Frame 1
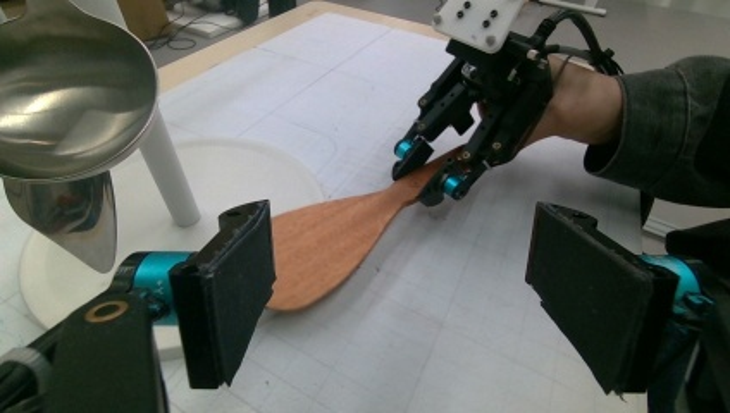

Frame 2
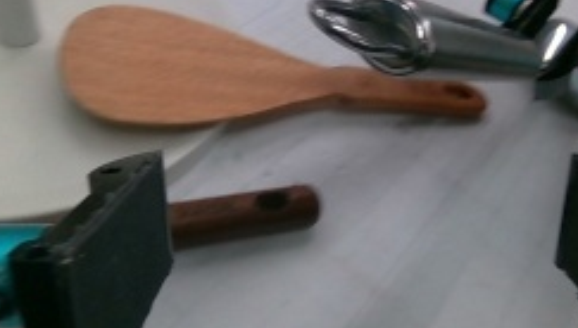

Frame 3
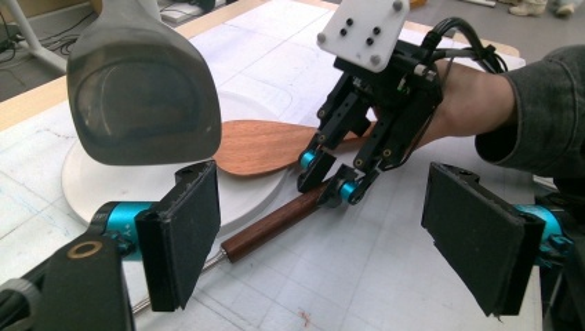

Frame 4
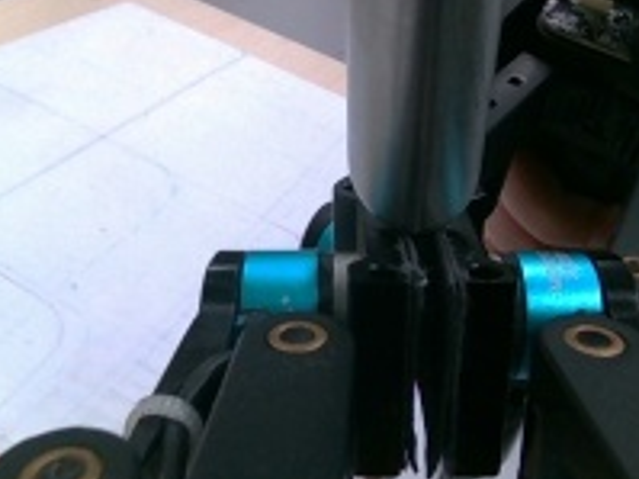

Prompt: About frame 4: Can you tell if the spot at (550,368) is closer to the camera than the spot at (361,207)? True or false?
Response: True

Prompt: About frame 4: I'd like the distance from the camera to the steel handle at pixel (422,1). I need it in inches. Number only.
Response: 3

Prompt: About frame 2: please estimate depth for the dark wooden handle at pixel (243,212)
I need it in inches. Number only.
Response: 8

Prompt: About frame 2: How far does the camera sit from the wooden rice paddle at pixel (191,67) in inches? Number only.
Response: 10

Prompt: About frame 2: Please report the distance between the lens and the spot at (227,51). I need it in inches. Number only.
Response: 10

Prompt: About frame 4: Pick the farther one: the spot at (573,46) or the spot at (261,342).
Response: spot at (573,46)

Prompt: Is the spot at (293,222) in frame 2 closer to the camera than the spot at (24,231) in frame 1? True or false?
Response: True

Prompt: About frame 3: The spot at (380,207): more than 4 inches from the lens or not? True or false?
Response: True

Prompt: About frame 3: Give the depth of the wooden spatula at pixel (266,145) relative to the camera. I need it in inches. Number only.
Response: 11

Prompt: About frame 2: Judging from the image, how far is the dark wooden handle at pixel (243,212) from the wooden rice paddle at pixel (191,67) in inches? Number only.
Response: 3

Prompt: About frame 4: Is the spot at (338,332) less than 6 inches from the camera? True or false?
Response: True

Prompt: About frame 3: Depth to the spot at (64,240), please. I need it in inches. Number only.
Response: 9

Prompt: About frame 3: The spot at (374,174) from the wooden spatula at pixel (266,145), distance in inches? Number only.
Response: 4

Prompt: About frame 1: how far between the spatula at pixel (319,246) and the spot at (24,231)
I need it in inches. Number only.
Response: 9

